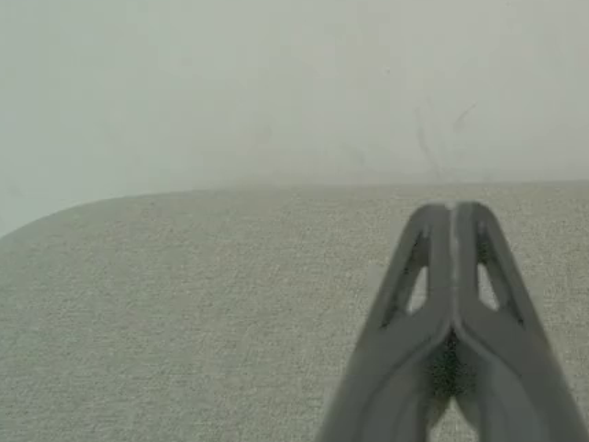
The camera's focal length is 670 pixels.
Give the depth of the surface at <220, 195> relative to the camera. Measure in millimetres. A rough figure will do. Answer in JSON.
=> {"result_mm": 511}
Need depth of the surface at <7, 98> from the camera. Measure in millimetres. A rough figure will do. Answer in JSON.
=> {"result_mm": 655}
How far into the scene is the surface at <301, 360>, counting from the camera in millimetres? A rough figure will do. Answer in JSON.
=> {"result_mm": 314}
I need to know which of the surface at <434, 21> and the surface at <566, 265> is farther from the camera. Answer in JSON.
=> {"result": "surface at <434, 21>"}
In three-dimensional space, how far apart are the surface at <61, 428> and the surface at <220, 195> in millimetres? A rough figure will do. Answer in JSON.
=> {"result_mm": 222}
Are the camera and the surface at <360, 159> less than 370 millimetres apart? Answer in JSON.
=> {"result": false}
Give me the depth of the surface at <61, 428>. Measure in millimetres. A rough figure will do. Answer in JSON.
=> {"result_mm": 321}
